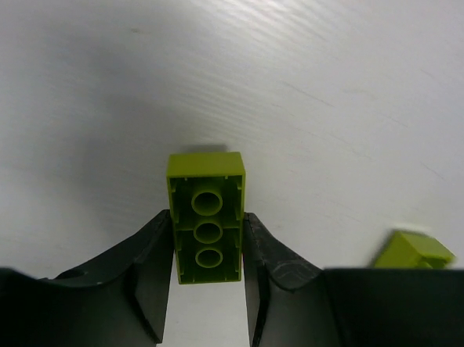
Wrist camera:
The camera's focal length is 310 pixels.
Find: distance between gripper tips and the light green brick at pixel 206,181.

2.7 cm

